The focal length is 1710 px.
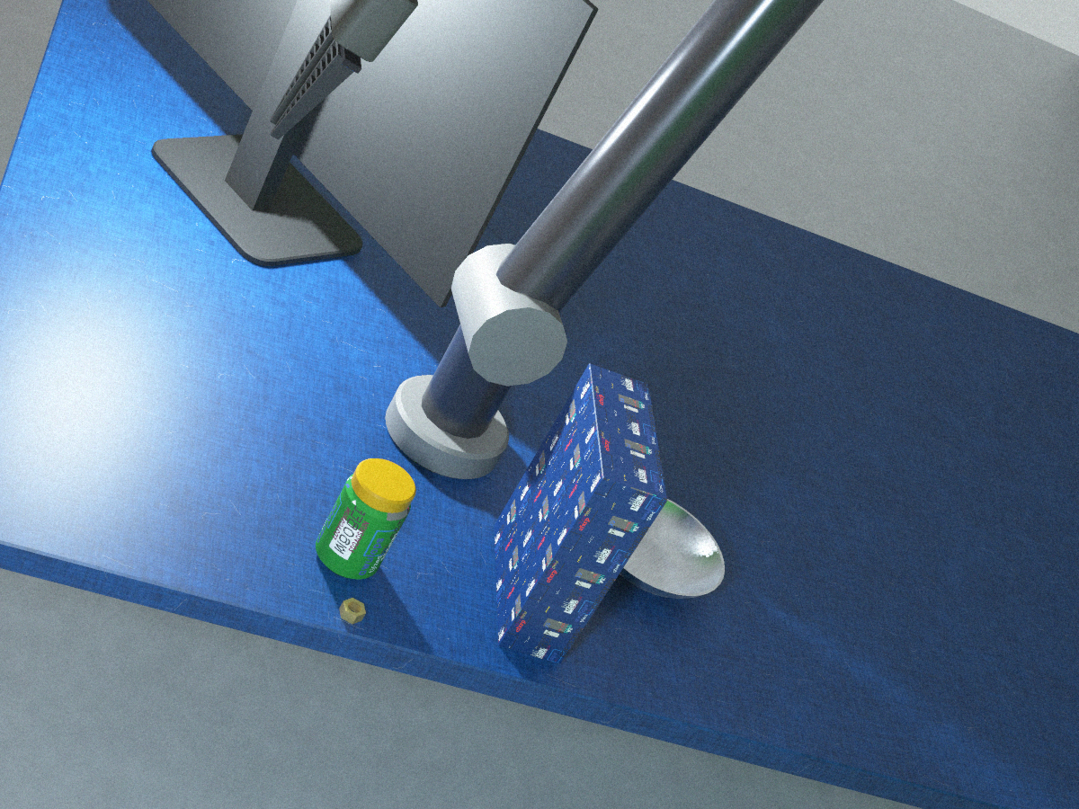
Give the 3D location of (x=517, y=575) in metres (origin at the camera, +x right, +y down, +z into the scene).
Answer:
(-0.020, 0.155, 1.548)

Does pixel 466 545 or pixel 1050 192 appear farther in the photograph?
pixel 1050 192

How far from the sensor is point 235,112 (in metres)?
2.06

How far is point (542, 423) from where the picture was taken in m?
1.84

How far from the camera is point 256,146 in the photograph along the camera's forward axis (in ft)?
6.12

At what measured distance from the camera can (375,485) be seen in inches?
57.75

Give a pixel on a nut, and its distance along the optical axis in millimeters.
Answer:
(353, 607), 1485 millimeters

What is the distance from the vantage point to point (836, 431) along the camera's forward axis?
2.11 meters

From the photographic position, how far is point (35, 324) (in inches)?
62.71

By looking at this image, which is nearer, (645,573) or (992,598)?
(645,573)

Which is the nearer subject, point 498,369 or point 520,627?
point 520,627

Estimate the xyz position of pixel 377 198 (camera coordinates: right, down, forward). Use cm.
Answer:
(-17.0, -21.6, 179.3)

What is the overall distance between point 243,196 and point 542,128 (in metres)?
2.06

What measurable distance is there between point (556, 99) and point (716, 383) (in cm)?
210.1

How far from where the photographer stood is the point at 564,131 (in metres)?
3.92

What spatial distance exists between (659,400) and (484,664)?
1.833ft

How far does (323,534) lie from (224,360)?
0.856 ft

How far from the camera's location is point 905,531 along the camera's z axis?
2.00m

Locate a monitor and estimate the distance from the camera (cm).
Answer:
(377, 131), 177.7 cm
